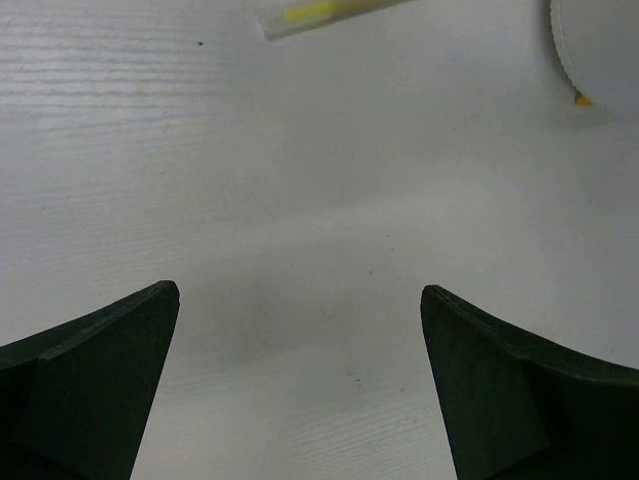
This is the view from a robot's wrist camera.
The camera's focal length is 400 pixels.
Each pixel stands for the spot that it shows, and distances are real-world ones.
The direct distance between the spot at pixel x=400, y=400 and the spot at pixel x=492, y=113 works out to 20 cm.
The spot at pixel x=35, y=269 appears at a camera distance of 20 cm.
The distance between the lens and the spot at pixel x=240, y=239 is 23 cm.
